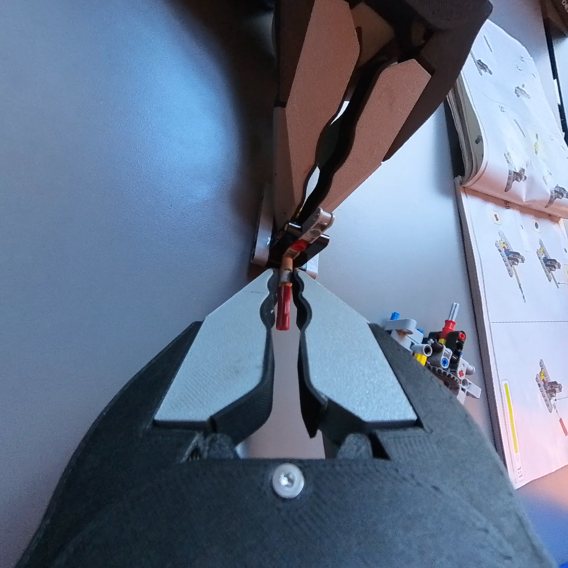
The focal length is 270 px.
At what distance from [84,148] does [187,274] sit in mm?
78

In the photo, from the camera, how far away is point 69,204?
130 mm

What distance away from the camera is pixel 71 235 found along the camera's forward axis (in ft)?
0.417

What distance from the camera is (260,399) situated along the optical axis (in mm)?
69

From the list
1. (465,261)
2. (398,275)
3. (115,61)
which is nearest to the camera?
(115,61)

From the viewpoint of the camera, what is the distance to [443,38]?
124 mm

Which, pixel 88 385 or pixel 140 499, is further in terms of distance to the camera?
pixel 88 385

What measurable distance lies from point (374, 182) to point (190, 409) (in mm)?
211

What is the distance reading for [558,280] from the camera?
29.3cm

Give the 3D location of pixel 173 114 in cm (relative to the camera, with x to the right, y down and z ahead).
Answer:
(-6.4, -9.8, 16.1)

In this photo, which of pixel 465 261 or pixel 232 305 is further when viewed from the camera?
pixel 465 261

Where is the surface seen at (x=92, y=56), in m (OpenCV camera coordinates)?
(-0.101, -0.119, 0.149)

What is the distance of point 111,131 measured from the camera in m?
0.145

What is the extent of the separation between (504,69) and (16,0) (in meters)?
0.465

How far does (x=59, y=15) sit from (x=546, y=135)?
0.467 metres

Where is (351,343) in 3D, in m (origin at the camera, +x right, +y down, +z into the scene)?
(0.022, 0.020, 0.086)

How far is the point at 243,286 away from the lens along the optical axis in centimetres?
15.5

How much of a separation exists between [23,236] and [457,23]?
209 mm

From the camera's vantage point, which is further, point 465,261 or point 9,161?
point 465,261

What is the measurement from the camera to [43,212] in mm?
125

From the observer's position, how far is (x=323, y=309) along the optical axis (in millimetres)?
102

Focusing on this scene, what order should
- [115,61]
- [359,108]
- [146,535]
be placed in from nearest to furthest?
[146,535], [359,108], [115,61]

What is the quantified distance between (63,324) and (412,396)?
14.1 centimetres
